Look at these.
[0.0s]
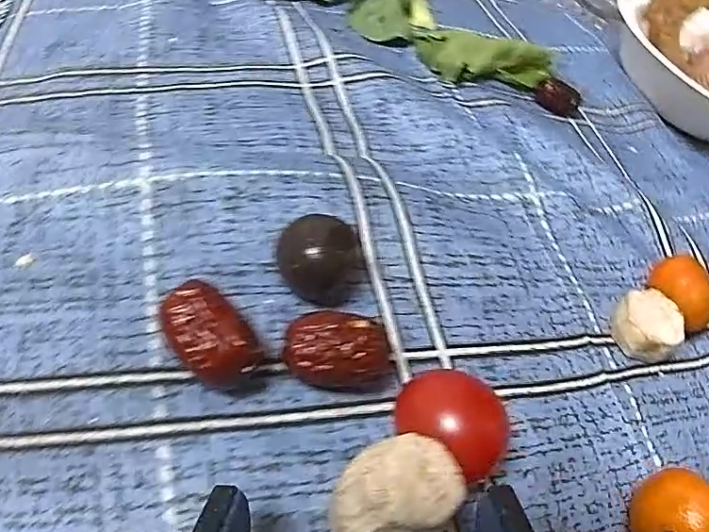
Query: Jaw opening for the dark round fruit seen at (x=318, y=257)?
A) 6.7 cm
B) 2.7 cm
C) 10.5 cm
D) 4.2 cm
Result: B
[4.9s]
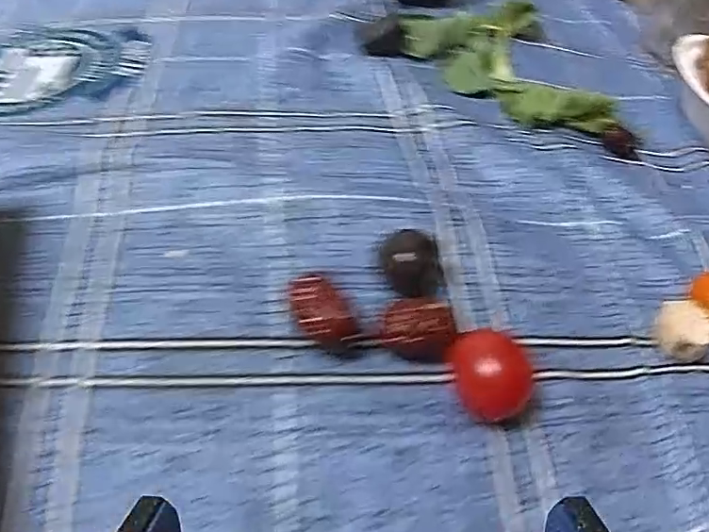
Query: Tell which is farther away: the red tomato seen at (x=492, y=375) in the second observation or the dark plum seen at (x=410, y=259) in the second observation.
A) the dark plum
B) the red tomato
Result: A
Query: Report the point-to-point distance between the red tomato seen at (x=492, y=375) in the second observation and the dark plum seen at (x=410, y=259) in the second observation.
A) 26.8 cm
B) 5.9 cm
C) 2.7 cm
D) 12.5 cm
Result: B
